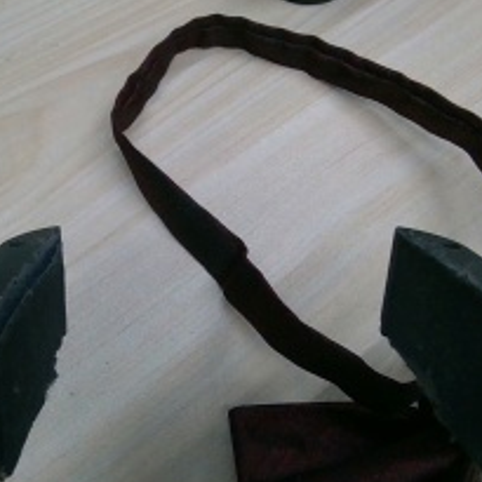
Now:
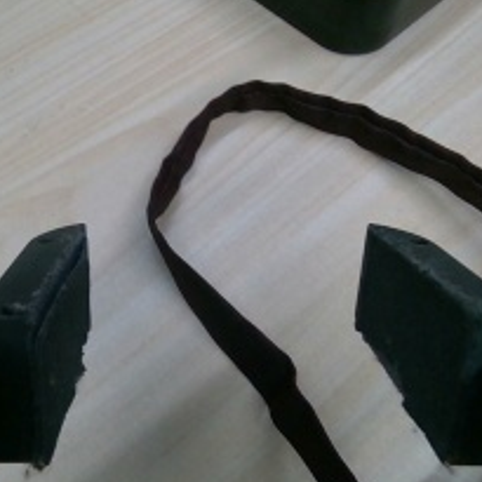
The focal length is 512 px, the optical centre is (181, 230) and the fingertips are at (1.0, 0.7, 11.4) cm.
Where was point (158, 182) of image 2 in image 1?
[124, 94]
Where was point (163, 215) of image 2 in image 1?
[128, 129]
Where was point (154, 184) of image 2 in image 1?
[119, 96]
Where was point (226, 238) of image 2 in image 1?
[187, 149]
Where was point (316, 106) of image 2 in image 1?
[271, 39]
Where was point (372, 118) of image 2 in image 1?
[322, 47]
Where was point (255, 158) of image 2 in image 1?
[215, 85]
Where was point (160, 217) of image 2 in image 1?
[126, 130]
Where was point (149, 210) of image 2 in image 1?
[114, 124]
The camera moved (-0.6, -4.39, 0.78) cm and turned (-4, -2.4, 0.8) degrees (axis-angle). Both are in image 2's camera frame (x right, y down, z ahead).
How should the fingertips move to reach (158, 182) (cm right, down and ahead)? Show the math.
Same point in image 1: (124, 94)
Lens distortion: small
With the camera's turn undone = (124, 94) rotated by (4, 2.4, -0.8) degrees = (142, 56)
Shift in y = 56 - 182 = -126 px
Pixels from centre = 56 - 230 = -174 px
Depth = (focal length * move down - pixels from centre * move ahead) / shift = (512 * (-4.39) - (-174) * 0.78) / (-126) = (-2247.68 - (-135.72)) / (-126) = -2111.96 / (-126) = 16.8 cm
Right of the camera = (x - centre x) * depth / focal length = (158 - 181) * 16.8 / 512 = -0.8 cm
Down from the camera = (y - centre y) * depth / focal length = (182 - 230) * 16.8 / 512 = -1.6 cm
From the fingertips = (right, down, depth) - fingertips = (-0.8, -1.6, 16.8) - (1.0, 0.7, 11.4) = (-1.8, -2.3, 5.4) cm
Is that point where the fingertips would close? no
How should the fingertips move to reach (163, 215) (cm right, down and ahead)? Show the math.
Same point in image 1: (128, 129)
Lens distortion: small
With the camera's turn undone = (128, 129) rotated by (4, 2.4, -0.8) degrees = (147, 92)
Shift in y = 92 - 215 = -123 px
Pixels from centre = 92 - 230 = -138 px
Depth = (focal length * move down - pixels from centre * move ahead) / shift = (512 * (-4.39) - (-138) * 0.78) / (-123) = (-2247.68 - (-107.64)) / (-123) = -2140.04 / (-123) = 17.4 cm
Right of the camera = (x - centre x) * depth / focal length = (163 - 181) * 17.4 / 512 = -0.6 cm
Down from the camera = (y - centre y) * depth / focal length = (215 - 230) * 17.4 / 512 = -0.5 cm
From the fingertips = (right, down, depth) - fingertips = (-0.6, -0.5, 17.4) - (1.0, 0.7, 11.4) = (-1.6, -1.2, 6.0) cm
Is that point where the fingertips would close? no
